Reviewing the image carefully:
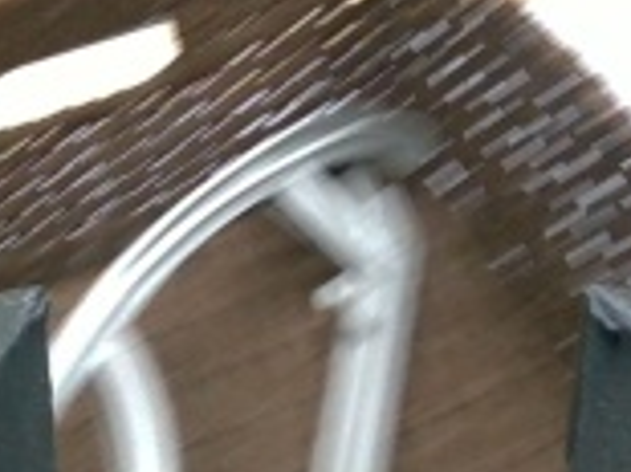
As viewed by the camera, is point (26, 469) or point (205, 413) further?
point (205, 413)

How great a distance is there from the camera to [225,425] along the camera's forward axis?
302mm

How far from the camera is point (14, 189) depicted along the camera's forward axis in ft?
1.078

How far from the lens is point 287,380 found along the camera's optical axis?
1.025ft

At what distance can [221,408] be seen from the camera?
1.004 feet

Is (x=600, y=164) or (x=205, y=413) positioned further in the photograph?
(x=205, y=413)

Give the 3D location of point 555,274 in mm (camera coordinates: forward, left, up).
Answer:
(290, -76, -13)

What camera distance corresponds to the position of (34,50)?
29.5 cm

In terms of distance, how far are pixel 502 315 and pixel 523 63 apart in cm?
10.0

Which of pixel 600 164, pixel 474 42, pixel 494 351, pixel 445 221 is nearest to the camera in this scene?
pixel 600 164

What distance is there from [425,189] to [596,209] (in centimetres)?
11.5

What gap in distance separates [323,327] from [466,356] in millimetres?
52

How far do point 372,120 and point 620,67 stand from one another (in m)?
0.145

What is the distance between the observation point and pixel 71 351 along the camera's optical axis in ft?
0.877

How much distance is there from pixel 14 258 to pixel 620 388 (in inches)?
11.60

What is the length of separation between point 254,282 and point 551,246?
0.115 m

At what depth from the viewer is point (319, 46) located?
0.346m

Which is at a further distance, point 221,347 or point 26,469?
point 221,347

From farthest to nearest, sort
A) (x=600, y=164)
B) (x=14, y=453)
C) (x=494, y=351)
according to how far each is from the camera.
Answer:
(x=494, y=351)
(x=600, y=164)
(x=14, y=453)

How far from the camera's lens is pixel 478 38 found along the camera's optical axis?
284 mm

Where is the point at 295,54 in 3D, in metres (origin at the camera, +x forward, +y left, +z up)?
(0.344, 0.009, 0.069)

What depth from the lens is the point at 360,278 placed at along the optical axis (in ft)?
1.062

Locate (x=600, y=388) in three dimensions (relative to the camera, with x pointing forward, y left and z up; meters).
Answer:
(0.101, -0.032, -0.017)
